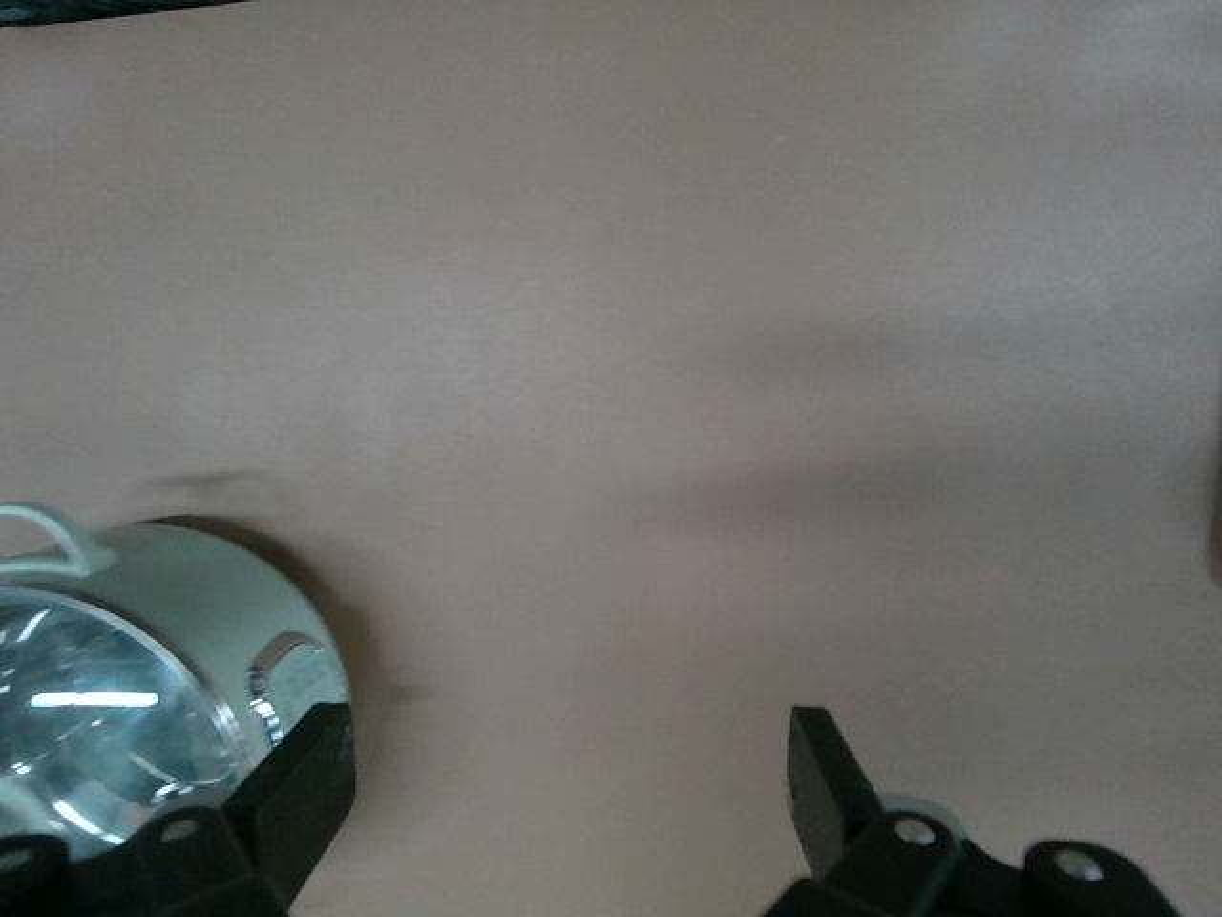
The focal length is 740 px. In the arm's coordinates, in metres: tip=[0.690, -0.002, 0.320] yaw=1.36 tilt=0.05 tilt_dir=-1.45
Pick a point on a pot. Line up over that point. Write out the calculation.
Pot: at (115, 669)
Where the gripper would land: (624, 510)
Offset right in the image ≈ -0.320 m
Offset up in the image ≈ -0.090 m
Image right, in the arm's axes = (cos(yaw), sin(yaw)) = (cos(1.36), sin(1.36)) = (0.209, 0.978)
Image up, in the arm's axes = (-sin(yaw), cos(yaw)) = (-0.978, 0.209)
Move = offset right × image right + offset up × image up = -0.320 × (0.209, 0.978) + (-0.090) × (-0.978, 0.209) = (0.021, -0.332) m
New position = tip + move = (0.690, -0.002) + (0.021, -0.332) = (0.711, -0.334) m
Length of the move = √(0.021² + (-0.332)²) = 0.333 m
Already lined up (within 0.02 m)? 0.333 ≥ 0.02, so no
